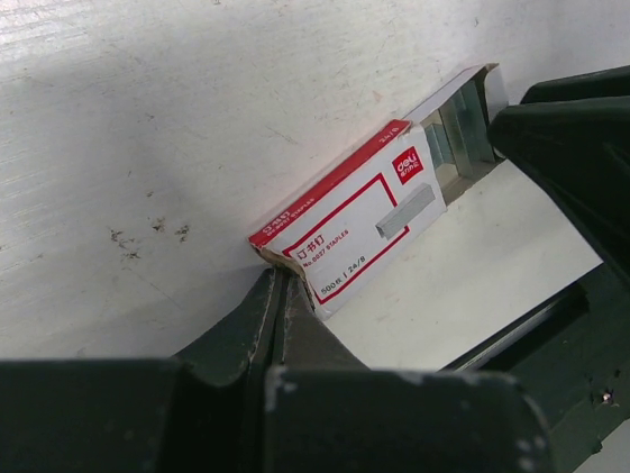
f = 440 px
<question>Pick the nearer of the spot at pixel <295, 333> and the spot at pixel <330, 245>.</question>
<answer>The spot at pixel <295, 333>.</answer>
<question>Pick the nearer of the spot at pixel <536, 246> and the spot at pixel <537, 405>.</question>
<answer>The spot at pixel <536, 246>.</answer>
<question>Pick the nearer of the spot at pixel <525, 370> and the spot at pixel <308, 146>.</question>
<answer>The spot at pixel <308, 146>.</answer>
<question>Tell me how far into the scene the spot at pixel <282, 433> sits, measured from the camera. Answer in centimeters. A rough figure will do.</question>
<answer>Around 3 centimetres.</answer>
